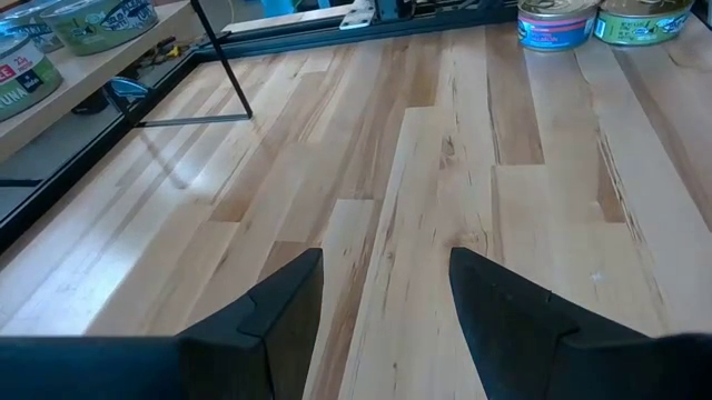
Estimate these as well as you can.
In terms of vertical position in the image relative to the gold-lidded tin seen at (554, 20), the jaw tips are further down.
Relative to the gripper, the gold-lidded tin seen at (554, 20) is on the right.
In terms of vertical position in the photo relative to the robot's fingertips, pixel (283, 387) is further down.
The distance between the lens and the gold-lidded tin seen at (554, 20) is 404 millimetres.
